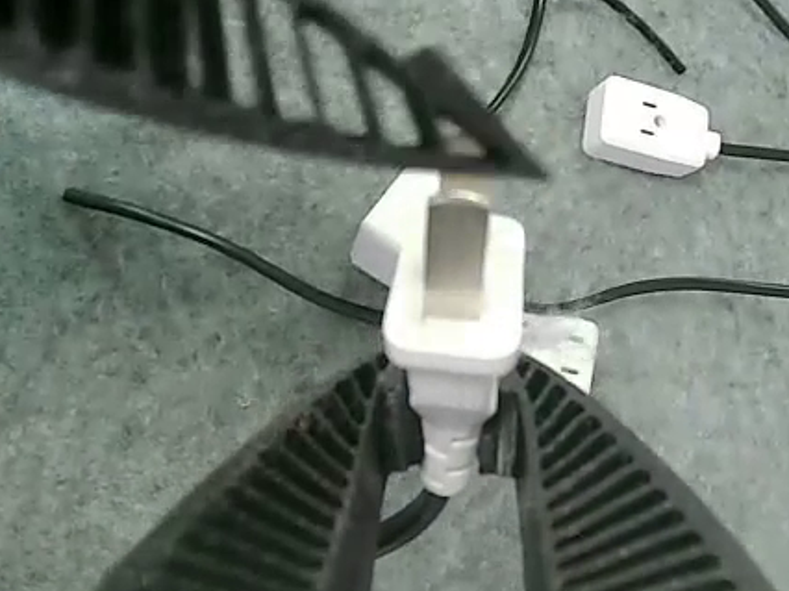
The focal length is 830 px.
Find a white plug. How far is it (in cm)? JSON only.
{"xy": [645, 126], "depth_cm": 33.6}
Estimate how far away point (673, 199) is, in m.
0.356
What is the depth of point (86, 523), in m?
0.249
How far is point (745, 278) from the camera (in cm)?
35.9
